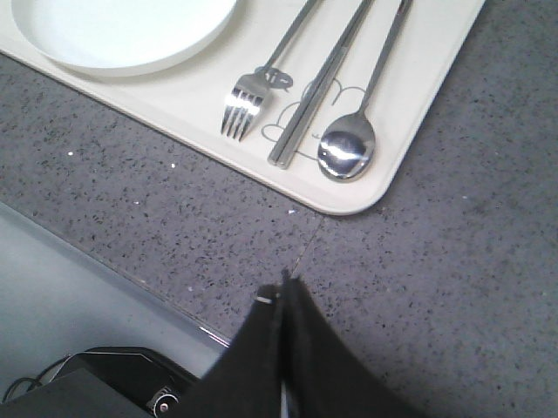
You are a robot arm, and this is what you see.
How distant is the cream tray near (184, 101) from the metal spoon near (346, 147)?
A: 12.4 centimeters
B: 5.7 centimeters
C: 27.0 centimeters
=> A
